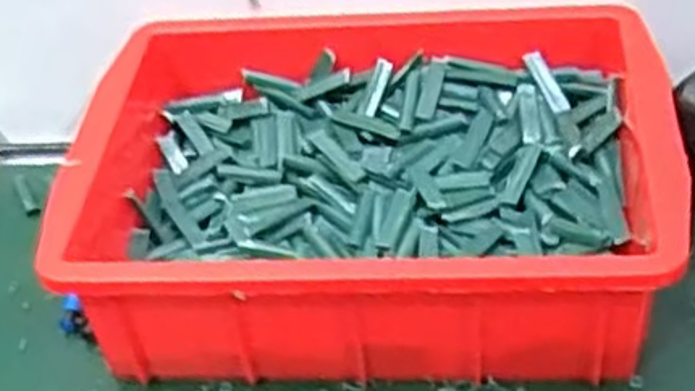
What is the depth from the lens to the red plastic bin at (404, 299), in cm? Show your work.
Edges: (45, 200), (694, 200)
Real size parallel to the image plane: about 29.2 cm
Apparent size = 694 - 45 = 649 px
Focal length: about 1020 px
Distance = focal length * real size / apparent size = 1020 * 29.2 / 649 = 45.9 cm
